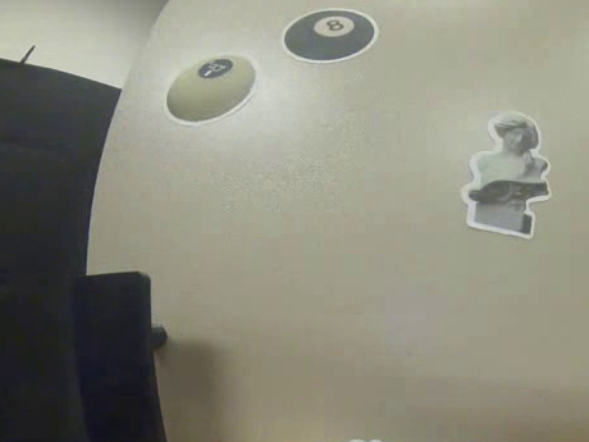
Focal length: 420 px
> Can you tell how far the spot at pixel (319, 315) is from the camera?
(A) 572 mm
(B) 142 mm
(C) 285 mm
(B) 142 mm
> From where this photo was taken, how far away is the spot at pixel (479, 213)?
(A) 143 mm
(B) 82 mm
(A) 143 mm
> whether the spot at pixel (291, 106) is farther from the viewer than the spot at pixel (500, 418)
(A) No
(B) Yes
(B) Yes
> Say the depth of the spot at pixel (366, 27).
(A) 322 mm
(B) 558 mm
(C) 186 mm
(C) 186 mm
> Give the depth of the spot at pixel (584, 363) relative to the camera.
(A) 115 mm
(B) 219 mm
(A) 115 mm
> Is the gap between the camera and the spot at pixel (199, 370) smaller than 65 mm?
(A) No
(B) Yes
(A) No
